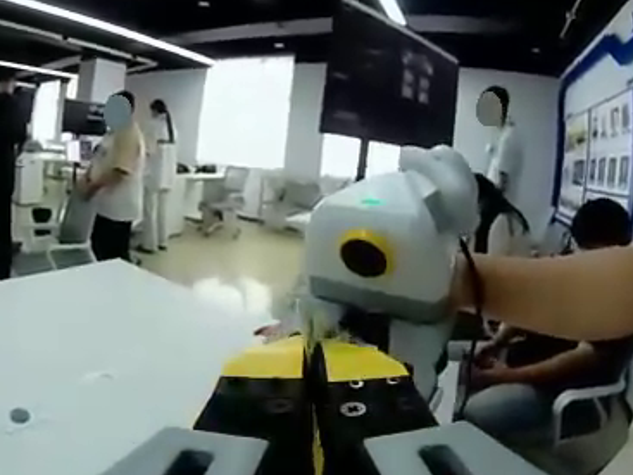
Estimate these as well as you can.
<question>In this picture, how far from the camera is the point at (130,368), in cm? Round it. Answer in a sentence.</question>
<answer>The estimated depth of the point at (130,368) from the camera is 66 cm.</answer>
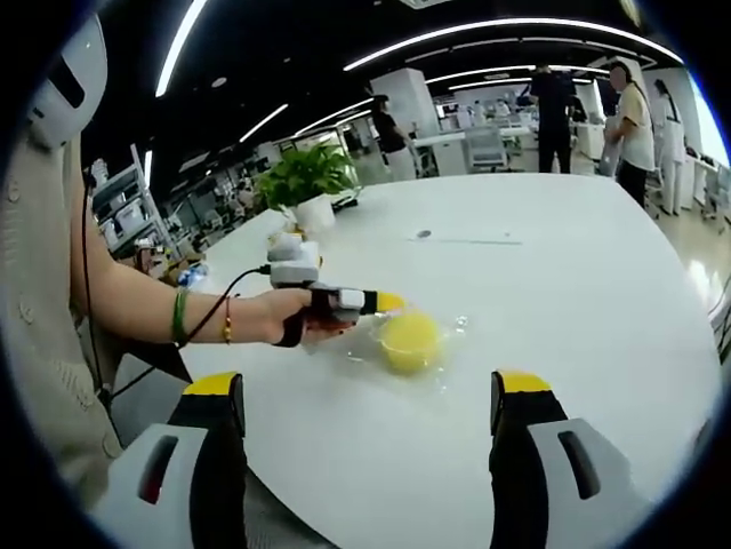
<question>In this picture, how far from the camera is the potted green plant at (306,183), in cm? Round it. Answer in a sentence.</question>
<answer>The estimated depth of the potted green plant at (306,183) from the camera is 77 cm.</answer>
